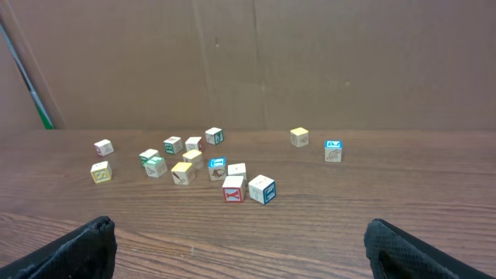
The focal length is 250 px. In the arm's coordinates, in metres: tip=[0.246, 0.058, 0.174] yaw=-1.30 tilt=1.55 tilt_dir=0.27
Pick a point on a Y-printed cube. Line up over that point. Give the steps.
Y-printed cube: pixel (262, 184)
Going straight down, the gripper lands: below the picture
Gap right in the picture ≈ 0.005 m
Gap up in the picture ≈ 0.246 m
Picture right, in the arm's axes = (cos(yaw), sin(yaw)) = (cos(-1.30), sin(-1.30)) = (0.267, -0.964)
Picture up, in the arm's axes = (-sin(yaw), cos(yaw)) = (0.964, 0.267)
Move = gap right · picture right + gap up · picture up = 0.005 · (0.267, -0.964) + 0.246 · (0.964, 0.267) = (0.238, 0.061) m
Goal = tip + move = (0.246, 0.058) + (0.238, 0.061) = (0.484, 0.119) m
Distance to move = √(0.238² + 0.061²) = 0.246 m
Already lined up (within 0.02 m)? 0.246 ≥ 0.02, so no
